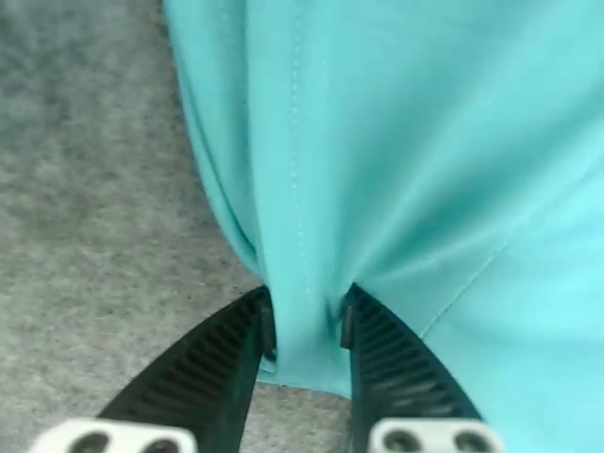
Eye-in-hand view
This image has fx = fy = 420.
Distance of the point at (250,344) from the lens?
10.6 cm
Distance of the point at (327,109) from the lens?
10.7 cm
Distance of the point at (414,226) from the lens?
12.1 cm
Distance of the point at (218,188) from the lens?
10.8 cm
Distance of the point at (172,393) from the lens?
8.5 cm
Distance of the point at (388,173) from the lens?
11.5 cm
